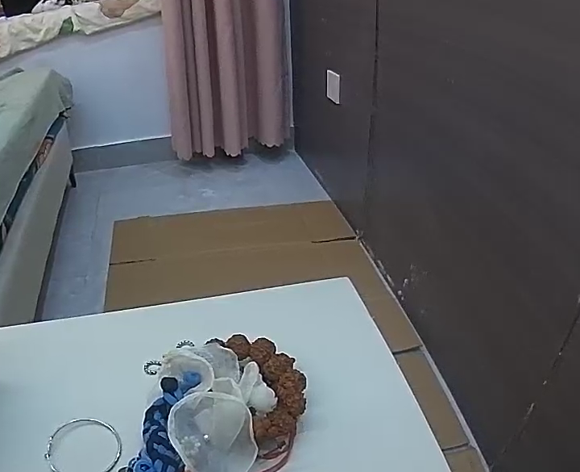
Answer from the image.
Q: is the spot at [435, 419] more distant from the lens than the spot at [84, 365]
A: Yes.
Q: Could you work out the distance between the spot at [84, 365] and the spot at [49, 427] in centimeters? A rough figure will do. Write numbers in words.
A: Seven centimetres.
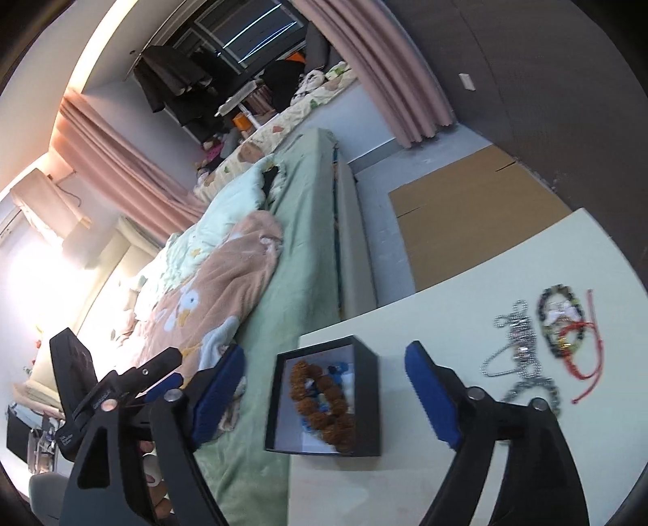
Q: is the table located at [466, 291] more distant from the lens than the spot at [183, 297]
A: No.
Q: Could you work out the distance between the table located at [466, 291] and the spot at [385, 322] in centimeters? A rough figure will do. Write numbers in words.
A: Eleven centimetres.
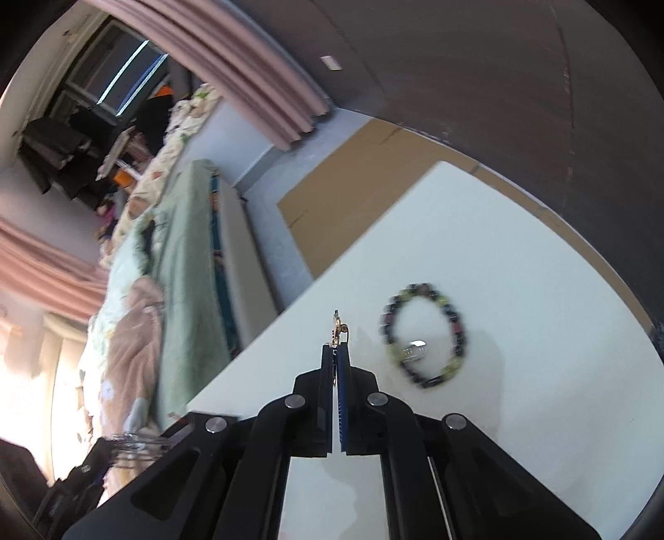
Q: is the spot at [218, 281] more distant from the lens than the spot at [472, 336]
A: Yes.
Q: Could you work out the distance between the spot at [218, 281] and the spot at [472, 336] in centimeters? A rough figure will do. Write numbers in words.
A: Sixty-eight centimetres.
